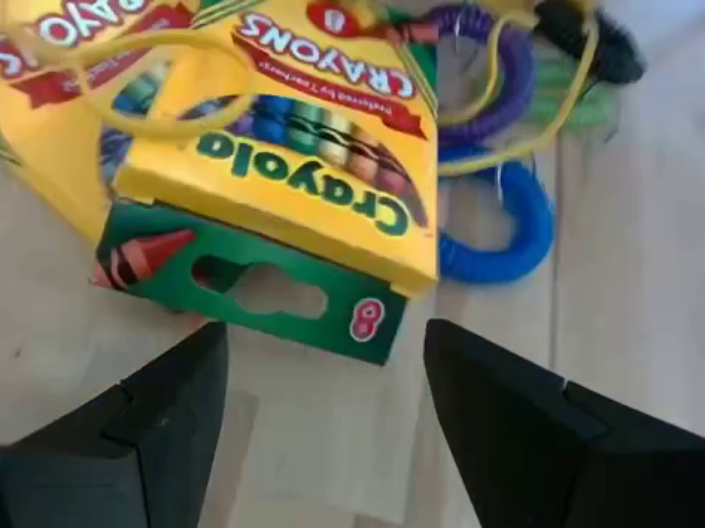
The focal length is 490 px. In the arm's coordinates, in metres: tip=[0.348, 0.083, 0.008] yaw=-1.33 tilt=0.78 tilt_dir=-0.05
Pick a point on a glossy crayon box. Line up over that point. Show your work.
Glossy crayon box: pixel (297, 191)
Going straight down, the gripper lands at: (327, 357)
Offset right in the picture: about -0.014 m
Offset up in the picture: about 0.031 m
Picture right, in the arm's axes = (cos(yaw), sin(yaw)) = (cos(-1.33), sin(-1.33)) = (0.238, -0.971)
Picture up, in the arm's axes = (-sin(yaw), cos(yaw)) = (0.971, 0.238)
Move = offset right * picture right + offset up * picture up = -0.014 * (0.238, -0.971) + 0.031 * (0.971, 0.238) = (0.027, 0.021) m
New position = tip + move = (0.348, 0.083) + (0.027, 0.021) = (0.375, 0.104) m
Length of the move = sqrt(0.027^2 + 0.021^2) = 0.034 m
Lined up already (within 0.02 m)? 0.034 >= 0.02, so no
